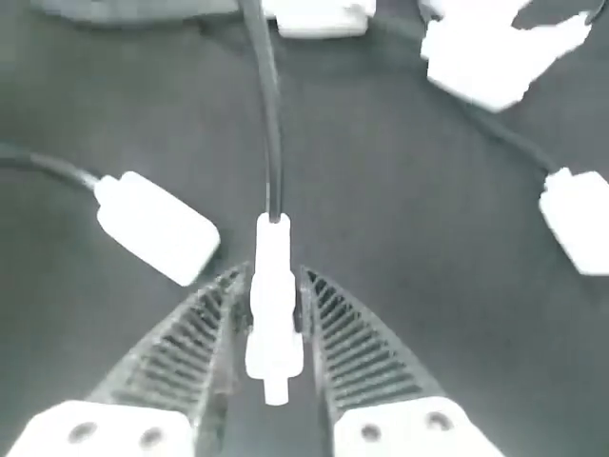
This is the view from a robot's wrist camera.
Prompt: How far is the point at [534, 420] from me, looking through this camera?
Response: 23.7 cm

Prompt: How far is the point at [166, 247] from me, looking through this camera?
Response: 20.2 cm

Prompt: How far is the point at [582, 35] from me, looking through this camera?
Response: 25.3 cm

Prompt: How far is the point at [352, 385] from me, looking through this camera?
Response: 8.6 cm

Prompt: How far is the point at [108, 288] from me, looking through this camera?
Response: 21.6 cm

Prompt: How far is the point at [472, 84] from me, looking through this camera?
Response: 23.2 cm

